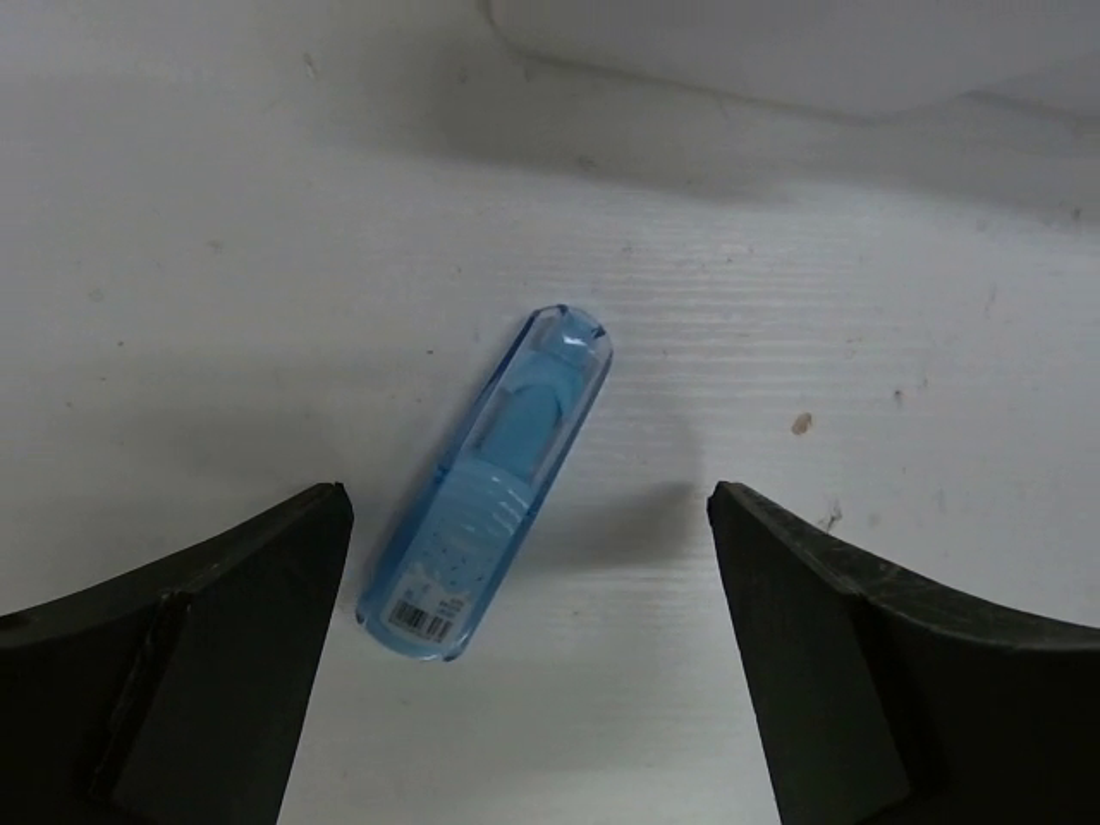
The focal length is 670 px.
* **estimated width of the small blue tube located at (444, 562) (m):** 0.024
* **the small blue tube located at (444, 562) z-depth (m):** 0.145
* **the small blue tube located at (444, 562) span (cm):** 8.4
